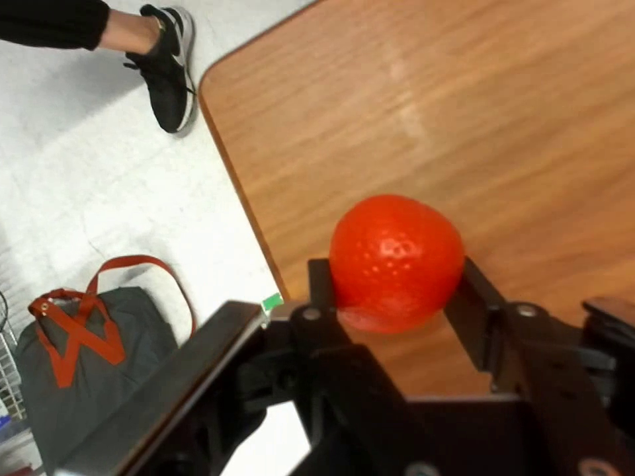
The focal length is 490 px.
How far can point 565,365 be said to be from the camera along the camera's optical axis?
0.10m

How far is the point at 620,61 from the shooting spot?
7.14 inches

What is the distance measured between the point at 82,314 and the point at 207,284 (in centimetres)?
24.4

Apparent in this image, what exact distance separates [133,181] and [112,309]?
263 mm

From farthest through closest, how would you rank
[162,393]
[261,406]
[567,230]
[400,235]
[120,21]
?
[120,21] → [567,230] → [400,235] → [261,406] → [162,393]

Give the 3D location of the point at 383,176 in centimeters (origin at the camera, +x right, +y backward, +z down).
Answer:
(2.7, -20.1, -2.6)

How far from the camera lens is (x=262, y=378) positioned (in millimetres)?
116

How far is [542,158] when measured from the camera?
7.42 inches

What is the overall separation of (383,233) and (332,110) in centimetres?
8.0

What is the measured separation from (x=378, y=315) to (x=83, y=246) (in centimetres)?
100.7

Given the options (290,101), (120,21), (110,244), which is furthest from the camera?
(110,244)

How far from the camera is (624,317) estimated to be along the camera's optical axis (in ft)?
0.39

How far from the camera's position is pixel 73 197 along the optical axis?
101.4cm

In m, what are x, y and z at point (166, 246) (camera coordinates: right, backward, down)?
(-0.306, -0.977, 0.017)

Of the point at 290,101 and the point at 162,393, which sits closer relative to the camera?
the point at 162,393

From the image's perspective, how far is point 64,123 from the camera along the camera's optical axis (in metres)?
1.01

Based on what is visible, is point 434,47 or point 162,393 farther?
point 434,47

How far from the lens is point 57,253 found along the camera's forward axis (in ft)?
3.38

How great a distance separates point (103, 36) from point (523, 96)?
0.81m

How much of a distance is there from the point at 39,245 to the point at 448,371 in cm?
106.4

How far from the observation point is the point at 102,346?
934 millimetres

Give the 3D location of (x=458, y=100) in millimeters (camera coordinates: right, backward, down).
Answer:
(56, -194, -55)

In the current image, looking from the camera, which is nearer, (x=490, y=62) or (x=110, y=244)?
(x=490, y=62)
